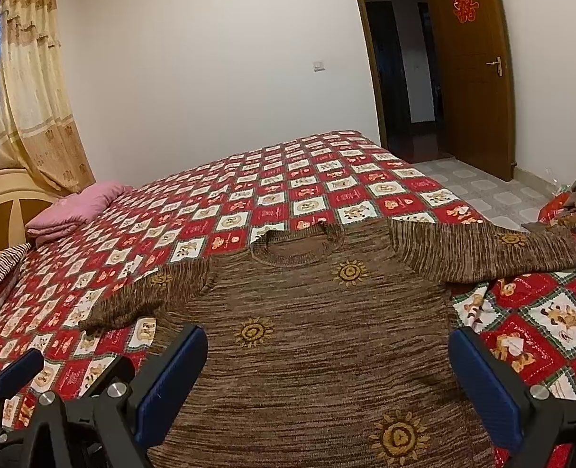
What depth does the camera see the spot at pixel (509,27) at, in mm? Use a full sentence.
The depth of the spot at pixel (509,27) is 1210 millimetres.
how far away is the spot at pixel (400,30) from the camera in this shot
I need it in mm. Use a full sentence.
The distance from the camera to the spot at pixel (400,30) is 3136 millimetres.
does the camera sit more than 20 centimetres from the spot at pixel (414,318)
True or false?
true
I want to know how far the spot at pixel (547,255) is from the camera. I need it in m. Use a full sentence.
The spot at pixel (547,255) is at a depth of 0.28 metres.
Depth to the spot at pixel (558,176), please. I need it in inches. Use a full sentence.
The camera sees the spot at pixel (558,176) at a depth of 50 inches.
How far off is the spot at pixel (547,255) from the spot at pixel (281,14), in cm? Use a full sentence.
The Euclidean distance from the spot at pixel (281,14) to the spot at pixel (547,255) measures 239 centimetres.
